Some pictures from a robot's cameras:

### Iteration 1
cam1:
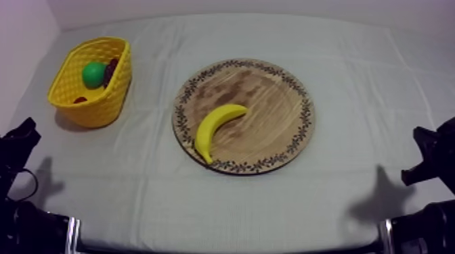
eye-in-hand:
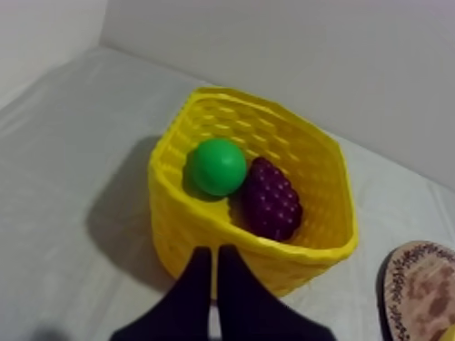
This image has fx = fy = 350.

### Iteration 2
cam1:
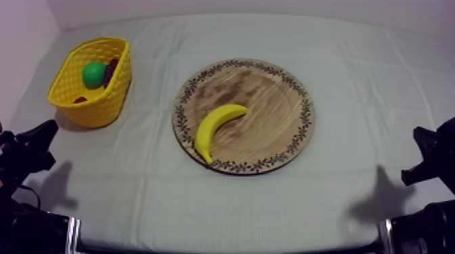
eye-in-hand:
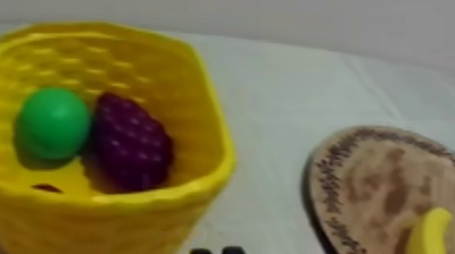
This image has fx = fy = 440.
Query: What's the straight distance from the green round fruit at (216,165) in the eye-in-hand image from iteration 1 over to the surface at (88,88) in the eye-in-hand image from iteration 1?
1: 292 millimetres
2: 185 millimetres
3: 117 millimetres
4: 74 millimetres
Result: 1
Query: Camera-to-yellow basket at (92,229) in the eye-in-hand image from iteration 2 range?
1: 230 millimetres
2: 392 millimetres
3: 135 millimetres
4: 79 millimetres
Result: 1
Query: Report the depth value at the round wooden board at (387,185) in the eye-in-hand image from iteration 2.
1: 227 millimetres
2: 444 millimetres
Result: 2
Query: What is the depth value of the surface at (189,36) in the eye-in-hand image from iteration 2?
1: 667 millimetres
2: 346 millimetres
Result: 1
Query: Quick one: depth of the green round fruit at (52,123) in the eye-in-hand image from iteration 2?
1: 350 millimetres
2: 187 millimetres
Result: 1
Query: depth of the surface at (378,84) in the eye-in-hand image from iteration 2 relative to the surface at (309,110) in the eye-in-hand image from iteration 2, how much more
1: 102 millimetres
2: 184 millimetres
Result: 1
